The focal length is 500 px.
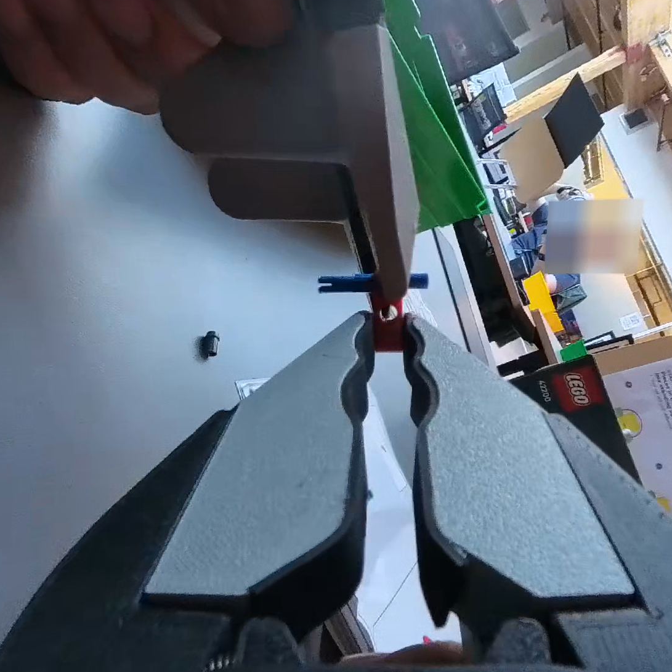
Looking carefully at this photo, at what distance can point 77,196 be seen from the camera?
0.624 ft

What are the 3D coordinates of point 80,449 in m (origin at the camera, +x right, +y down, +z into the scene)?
(-0.072, 0.034, 0.152)

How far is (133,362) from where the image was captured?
181 millimetres

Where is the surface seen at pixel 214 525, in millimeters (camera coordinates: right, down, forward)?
(-17, 28, 74)

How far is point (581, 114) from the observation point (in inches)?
75.45

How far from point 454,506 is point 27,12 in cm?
16.9

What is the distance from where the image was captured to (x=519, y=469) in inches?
3.09

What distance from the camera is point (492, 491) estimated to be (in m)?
0.07

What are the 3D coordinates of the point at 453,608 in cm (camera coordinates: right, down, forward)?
(1.8, 4.1, 7.0)

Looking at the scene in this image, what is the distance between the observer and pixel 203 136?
5.27 inches

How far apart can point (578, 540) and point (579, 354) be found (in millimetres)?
2391

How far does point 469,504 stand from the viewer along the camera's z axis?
0.239ft

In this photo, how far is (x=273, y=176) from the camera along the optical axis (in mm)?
183

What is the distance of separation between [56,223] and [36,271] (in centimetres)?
2.2

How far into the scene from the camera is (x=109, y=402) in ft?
0.55
